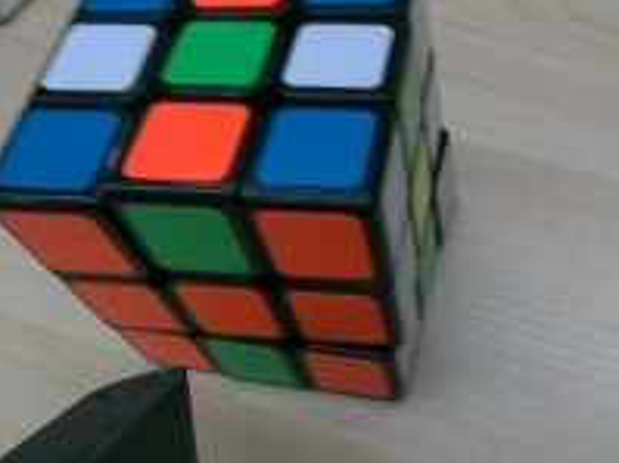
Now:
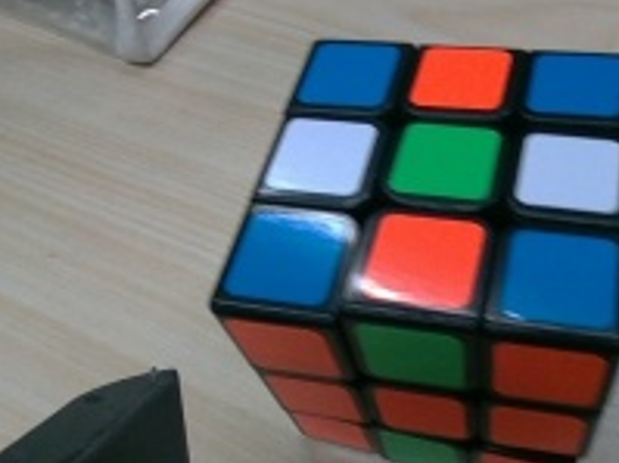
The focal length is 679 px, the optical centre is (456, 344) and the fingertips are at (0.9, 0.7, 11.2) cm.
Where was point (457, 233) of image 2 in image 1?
[223, 115]
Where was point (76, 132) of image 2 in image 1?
out of view
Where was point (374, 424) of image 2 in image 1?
[197, 332]
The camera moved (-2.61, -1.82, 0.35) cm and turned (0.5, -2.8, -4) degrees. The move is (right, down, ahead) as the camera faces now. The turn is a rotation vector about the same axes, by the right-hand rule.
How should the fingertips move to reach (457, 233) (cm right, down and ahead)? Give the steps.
Match in image 1: (223, 115)
Lens distortion: small
Without the rotation = (223, 115) rotated by (-0.5, 2.8, 4) degrees = (276, 111)
Disparity in x = 276 - 457 = -181 px
Pixels from centre = 276 - 456 = -180 px
Depth = (focal length × move right - pixels from centre × move ahead) / disparity = (679 × (-2.61) - (-180) × 0.35) / (-181) = (-1772.19 - (-63)) / (-181) = -1709.19 / (-181) = 9.4 cm
Right of the camera = (x - centre x) × depth / focal length = (457 - 456) × 9.4 / 679 = 0.0 cm
Down from the camera = (y - centre y) × depth / focal length = (233 - 344) × 9.4 / 679 = -1.5 cm
Offset = (right, down, depth) - fingertips = (0.0, -1.5, 9.4) - (0.9, 0.7, 11.2) = (-0.9, -2.2, -1.8) cm
Between the fingers? no
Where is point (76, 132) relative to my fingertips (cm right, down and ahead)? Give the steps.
Match in image 1: out of view, so can't triangulate
Depth ≈ 19.3 cm
Right of the camera = (x - centre x) × depth / focal length = (76 - 456) × 19.3 / 679 = -10.8 cm
Down from the camera = (y - centre y) × depth / focal length = (132 - 344) × 19.3 / 679 = -6.0 cm
Offset = (right, down, depth) - fingertips = (-10.8, -6.0, 19.3) - (0.9, 0.7, 11.2) = (-11.7, -6.7, 8.1) cm
Between the fingers? no
